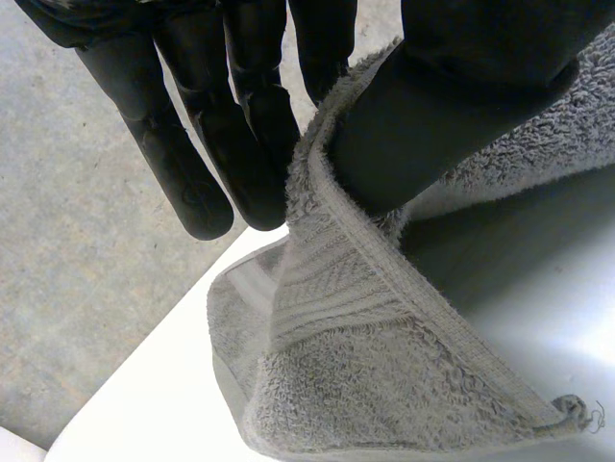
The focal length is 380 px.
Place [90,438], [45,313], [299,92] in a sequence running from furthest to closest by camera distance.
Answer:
[299,92], [45,313], [90,438]

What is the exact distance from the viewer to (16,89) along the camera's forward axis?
0.577 m

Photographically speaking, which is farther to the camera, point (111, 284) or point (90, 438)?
point (111, 284)

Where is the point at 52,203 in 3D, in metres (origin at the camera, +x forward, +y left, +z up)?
(0.605, 0.415, 0.050)

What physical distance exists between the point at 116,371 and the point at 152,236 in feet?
0.794

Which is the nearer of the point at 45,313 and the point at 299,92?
the point at 45,313

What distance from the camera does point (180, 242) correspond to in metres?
0.690

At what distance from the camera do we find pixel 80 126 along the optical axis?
0.614 metres

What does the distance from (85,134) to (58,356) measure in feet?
1.219

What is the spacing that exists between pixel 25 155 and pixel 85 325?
0.953ft

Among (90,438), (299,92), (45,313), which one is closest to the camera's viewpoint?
(90,438)

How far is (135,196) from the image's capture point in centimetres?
65.4

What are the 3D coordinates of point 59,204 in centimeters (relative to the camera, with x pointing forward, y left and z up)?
(60.9, 40.6, 4.8)

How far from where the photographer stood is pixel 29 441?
0.608 meters

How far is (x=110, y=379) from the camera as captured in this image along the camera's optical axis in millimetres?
631

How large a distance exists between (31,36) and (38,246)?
12.91 inches

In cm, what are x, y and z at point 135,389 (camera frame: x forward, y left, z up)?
(52.5, 24.2, -21.8)

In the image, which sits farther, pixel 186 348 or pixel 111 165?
pixel 111 165

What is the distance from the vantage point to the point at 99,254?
63.7 centimetres

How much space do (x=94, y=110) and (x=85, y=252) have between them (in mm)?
238

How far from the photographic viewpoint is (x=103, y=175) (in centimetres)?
63.2

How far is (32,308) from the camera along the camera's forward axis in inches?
23.73

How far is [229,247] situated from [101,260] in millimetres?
219
